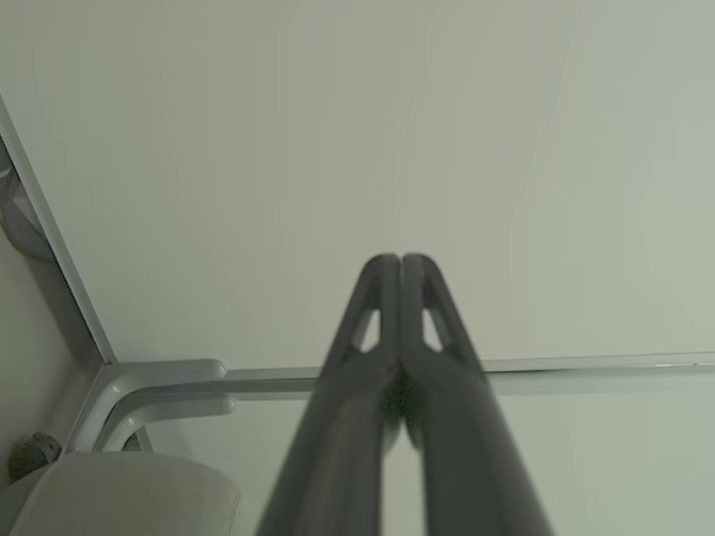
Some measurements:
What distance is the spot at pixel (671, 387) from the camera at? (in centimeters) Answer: Approx. 91.1 centimeters.
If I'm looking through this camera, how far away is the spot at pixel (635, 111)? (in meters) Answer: Approx. 0.660 meters.
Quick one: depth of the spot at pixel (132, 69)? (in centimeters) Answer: Approx. 67.8 centimeters.
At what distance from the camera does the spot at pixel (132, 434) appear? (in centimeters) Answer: Approx. 106.4 centimeters.
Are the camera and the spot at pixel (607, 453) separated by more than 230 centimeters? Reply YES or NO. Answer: NO.
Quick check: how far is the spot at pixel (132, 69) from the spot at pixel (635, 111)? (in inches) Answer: Approx. 22.6 inches.
